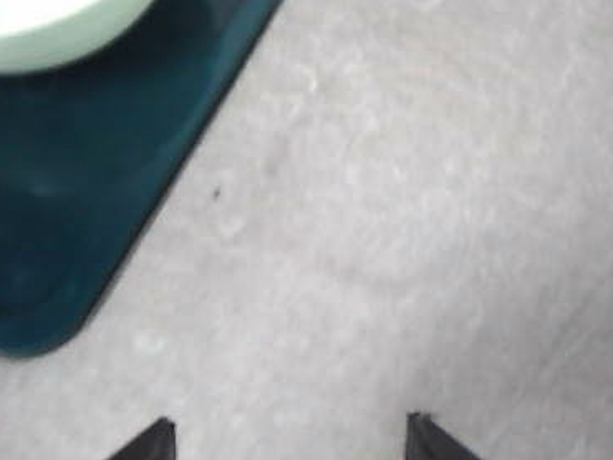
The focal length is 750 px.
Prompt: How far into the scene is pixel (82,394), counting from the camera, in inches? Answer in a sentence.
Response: From where the picture was taken, pixel (82,394) is about 9.7 in away.

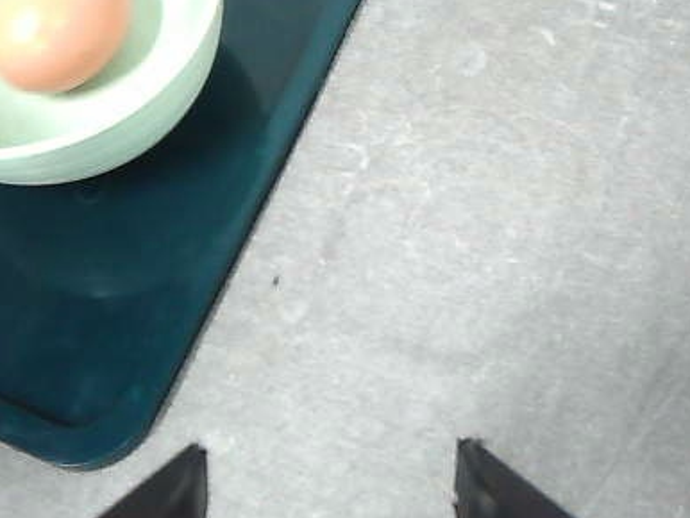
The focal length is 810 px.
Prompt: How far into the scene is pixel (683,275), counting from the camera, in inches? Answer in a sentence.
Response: From where the picture was taken, pixel (683,275) is about 11.1 in away.

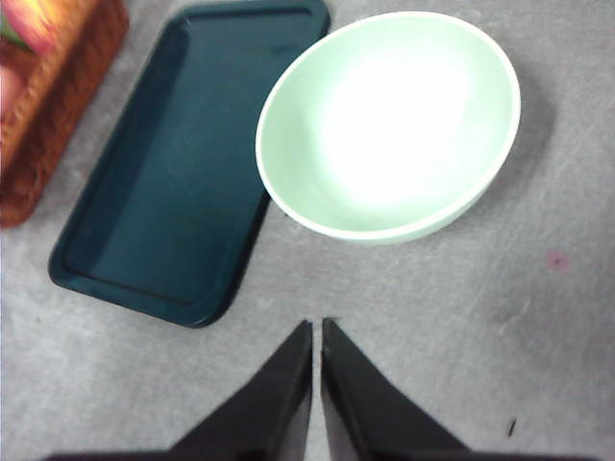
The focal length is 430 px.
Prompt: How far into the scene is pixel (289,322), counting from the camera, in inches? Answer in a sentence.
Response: From where the picture was taken, pixel (289,322) is about 10.3 in away.

